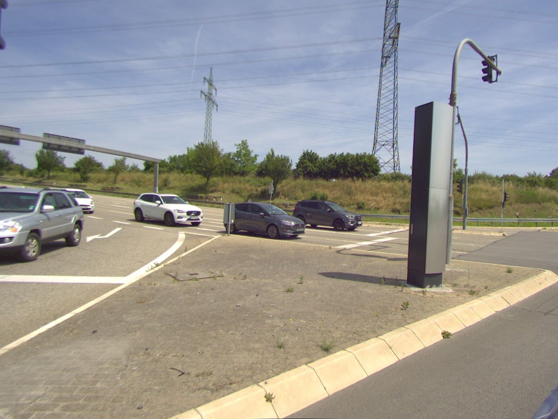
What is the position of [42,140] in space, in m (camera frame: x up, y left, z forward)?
(8.14, 29.01, 44.04)

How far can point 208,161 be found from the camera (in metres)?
52.0

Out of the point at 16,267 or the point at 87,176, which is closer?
the point at 16,267

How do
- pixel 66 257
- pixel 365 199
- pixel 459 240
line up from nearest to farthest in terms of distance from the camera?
pixel 66 257
pixel 459 240
pixel 365 199

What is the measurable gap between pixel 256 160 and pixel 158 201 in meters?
41.9

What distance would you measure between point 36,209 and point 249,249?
539cm

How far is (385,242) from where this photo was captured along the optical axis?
14.3 m

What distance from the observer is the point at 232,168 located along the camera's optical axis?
56.3 metres

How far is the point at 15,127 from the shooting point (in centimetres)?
4268

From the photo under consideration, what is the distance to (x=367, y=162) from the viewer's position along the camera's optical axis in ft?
149

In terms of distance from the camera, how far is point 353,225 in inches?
768

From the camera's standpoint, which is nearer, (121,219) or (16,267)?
(16,267)

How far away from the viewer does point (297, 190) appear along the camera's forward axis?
46.4m

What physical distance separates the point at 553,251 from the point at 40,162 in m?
90.6

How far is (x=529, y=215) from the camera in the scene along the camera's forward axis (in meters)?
35.6

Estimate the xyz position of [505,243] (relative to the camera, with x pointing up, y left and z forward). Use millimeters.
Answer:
(-1449, -9996, 14827)

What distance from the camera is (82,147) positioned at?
157ft

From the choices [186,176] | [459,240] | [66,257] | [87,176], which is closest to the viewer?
[66,257]

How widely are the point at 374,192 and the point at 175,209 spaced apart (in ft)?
95.2

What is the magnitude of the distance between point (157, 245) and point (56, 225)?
2.86 m

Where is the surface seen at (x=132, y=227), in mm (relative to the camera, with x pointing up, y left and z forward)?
(-835, 7119, 17236)

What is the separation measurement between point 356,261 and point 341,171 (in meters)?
39.5

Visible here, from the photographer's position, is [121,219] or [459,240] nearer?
[459,240]
